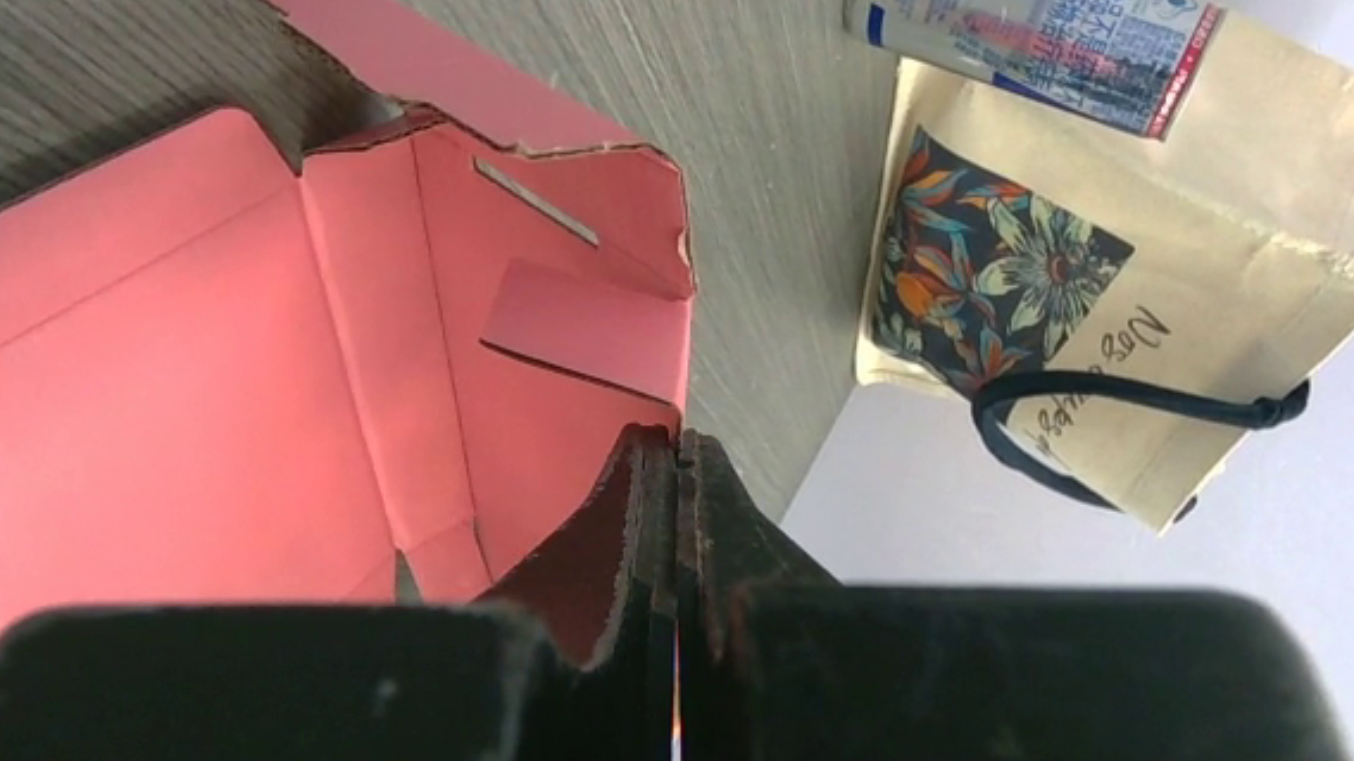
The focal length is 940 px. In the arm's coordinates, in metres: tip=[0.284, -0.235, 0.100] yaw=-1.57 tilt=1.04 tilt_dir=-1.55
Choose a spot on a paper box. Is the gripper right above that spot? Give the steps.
Paper box: at (227, 376)
Where the gripper would land: (290, 270)
Offset right in the picture ≈ -0.019 m
Offset up in the picture ≈ -0.013 m
Picture right, in the arm's axes = (cos(yaw), sin(yaw)) = (cos(-1.57), sin(-1.57)) = (0.001, -1.000)
Picture up, in the arm's axes = (-sin(yaw), cos(yaw)) = (1.000, 0.001)
Move = offset right * picture right + offset up * picture up = -0.019 * (0.001, -1.000) + (-0.013) * (1.000, 0.001) = (-0.013, 0.019) m
Goal = tip + move = (0.284, -0.235) + (-0.013, 0.019) = (0.271, -0.216) m
Distance to move = sqrt((-0.013)^2 + 0.019^2) = 0.023 m
Lined up (within 0.02 m)? 0.023 >= 0.02, so no
